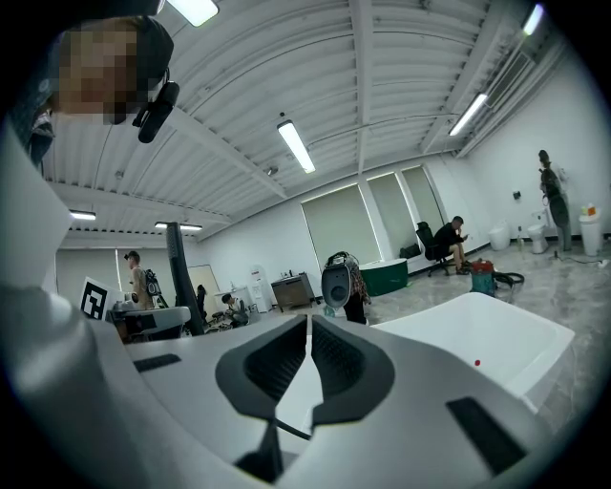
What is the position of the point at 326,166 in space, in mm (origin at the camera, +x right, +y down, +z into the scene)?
(371, -1654, 2906)

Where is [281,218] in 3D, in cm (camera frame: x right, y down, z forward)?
(-72.3, -62.7, 365.1)

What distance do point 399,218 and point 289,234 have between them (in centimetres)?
269.1

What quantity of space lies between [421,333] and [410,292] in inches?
76.40

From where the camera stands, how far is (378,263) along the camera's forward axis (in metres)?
2.981

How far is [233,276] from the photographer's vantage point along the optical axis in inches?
153.13

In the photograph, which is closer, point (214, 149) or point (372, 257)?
point (214, 149)

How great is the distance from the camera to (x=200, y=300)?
8.936 feet

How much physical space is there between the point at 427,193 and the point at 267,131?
3.615 meters

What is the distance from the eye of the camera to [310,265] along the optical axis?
3434 millimetres

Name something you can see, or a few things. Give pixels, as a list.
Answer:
- tub [477,335]

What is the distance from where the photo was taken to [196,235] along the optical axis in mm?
4085

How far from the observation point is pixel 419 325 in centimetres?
63.8

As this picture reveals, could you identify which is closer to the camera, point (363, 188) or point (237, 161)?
point (237, 161)

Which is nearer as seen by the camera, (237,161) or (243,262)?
(237,161)

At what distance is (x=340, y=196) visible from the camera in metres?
3.423

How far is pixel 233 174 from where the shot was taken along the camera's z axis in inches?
87.35

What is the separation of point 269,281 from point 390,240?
317.6 centimetres
